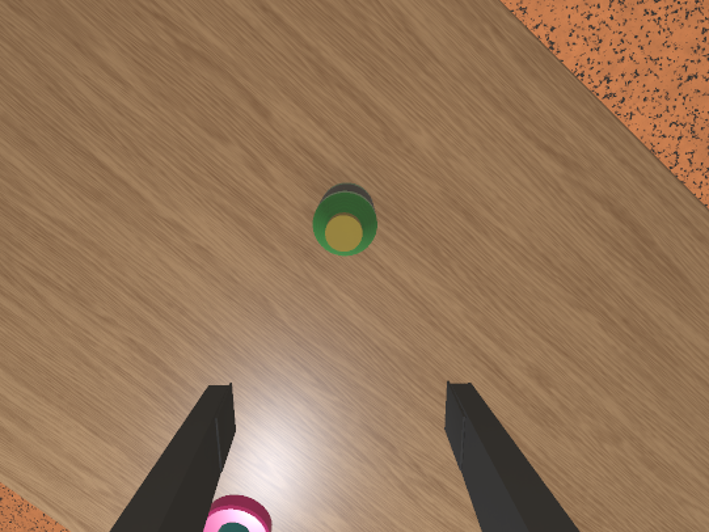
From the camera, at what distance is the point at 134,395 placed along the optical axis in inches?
20.95

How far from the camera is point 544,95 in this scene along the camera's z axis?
43.2 centimetres

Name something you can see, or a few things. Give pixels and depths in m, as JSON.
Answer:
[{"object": "bottle", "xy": [345, 219], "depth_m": 0.350}]

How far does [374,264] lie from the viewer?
0.482 m

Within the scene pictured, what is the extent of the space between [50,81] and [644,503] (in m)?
0.825

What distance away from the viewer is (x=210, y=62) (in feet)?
1.383

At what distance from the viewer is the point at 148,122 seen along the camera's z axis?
1.438ft

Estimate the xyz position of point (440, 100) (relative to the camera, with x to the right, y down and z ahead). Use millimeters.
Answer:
(84, -164, 433)

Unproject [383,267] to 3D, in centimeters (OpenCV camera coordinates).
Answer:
(3.0, 0.1, 48.4)

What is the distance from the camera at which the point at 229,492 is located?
57.2cm

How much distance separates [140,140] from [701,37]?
152.5 cm

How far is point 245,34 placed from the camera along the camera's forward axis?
41.5 cm

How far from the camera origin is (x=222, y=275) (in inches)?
19.17
